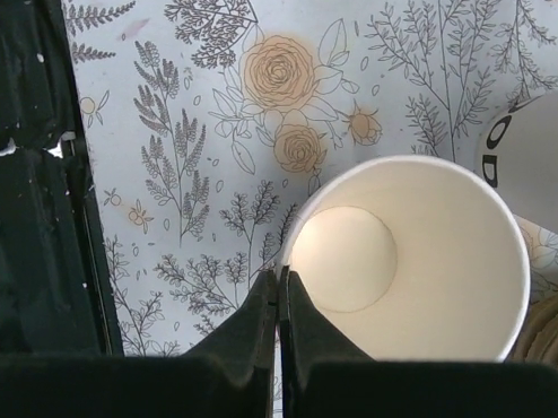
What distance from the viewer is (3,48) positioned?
0.234 metres

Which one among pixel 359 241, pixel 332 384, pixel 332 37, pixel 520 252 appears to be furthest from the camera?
pixel 332 37

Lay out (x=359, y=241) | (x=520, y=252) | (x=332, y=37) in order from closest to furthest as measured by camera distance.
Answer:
(x=520, y=252) → (x=359, y=241) → (x=332, y=37)

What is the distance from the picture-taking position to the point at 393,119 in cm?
25.1

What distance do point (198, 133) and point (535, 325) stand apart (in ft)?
0.665

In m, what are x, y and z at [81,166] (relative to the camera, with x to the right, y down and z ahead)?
(-0.109, -0.023, 0.246)

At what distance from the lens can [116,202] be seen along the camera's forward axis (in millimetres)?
247

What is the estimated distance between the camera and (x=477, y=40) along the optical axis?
0.248 meters

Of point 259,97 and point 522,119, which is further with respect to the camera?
point 259,97

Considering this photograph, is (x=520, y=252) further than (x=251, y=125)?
No

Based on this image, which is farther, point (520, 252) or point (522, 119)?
point (522, 119)

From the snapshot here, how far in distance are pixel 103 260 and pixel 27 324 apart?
59 mm

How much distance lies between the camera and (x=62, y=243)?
0.823ft

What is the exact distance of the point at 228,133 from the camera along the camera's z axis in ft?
0.807

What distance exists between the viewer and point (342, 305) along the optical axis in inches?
8.23

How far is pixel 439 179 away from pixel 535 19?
0.538 feet

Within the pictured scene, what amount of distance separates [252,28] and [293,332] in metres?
0.192

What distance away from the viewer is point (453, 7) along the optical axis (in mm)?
245

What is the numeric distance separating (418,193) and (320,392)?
146 mm

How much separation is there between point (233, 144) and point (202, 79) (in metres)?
0.038

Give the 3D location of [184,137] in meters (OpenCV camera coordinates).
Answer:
(-0.051, -0.039, 0.245)

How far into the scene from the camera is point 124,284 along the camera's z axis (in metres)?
0.255

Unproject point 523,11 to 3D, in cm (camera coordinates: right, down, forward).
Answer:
(13.7, -11.0, 24.8)
